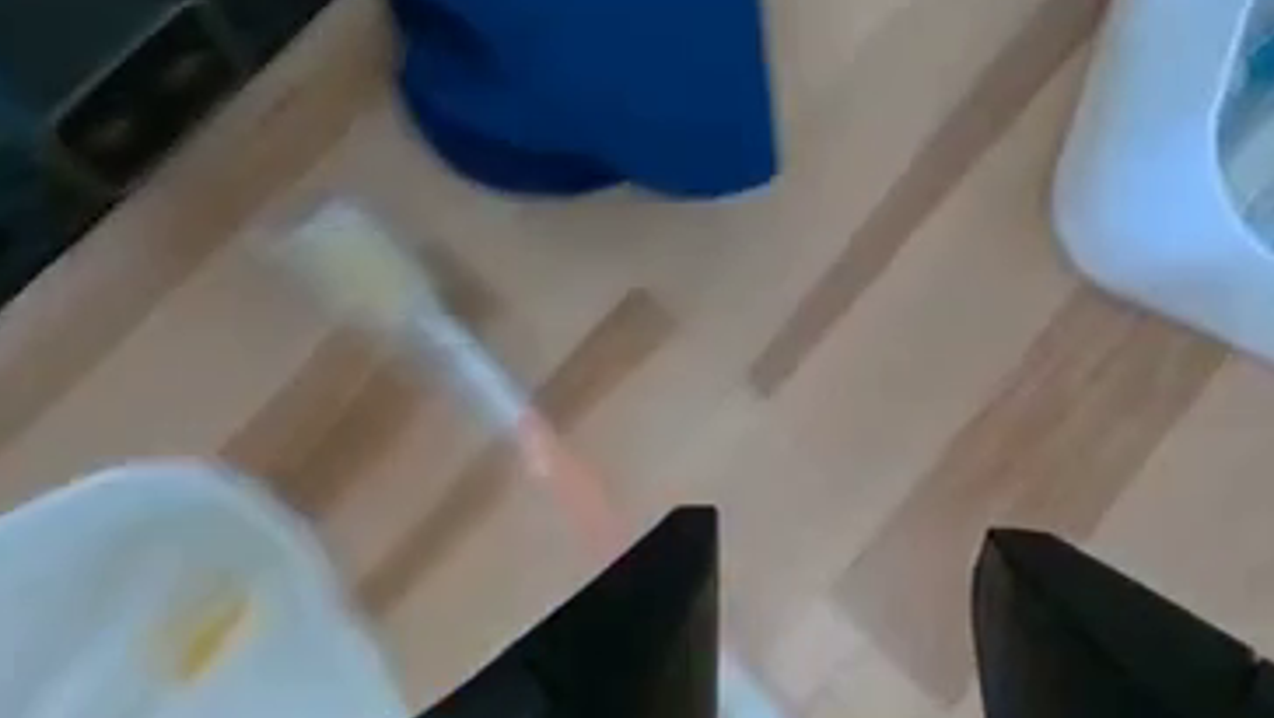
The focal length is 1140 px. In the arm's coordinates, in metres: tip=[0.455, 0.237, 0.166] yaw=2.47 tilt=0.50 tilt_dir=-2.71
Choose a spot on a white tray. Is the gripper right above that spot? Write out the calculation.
White tray: at (1202, 253)
Spot straight below the gripper: (616, 495)
Offset right in the picture ≈ 0.120 m
Offset up in the picture ≈ 0.055 m
Picture right, in the arm's axes = (cos(yaw), sin(yaw)) = (cos(2.47), sin(2.47)) = (-0.783, 0.622)
Picture up, in the arm's axes = (-sin(yaw), cos(yaw)) = (-0.622, -0.783)
Move = offset right · picture right + offset up · picture up = 0.120 · (-0.783, 0.622) + 0.055 · (-0.622, -0.783) = (-0.128, 0.032) m
Target = tip + move = (0.455, 0.237) + (-0.128, 0.032) = (0.327, 0.269) m
Distance to move = √((-0.128)² + 0.032²) = 0.132 m
Lined up (within 0.02 m)? 0.132 ≥ 0.02, so no
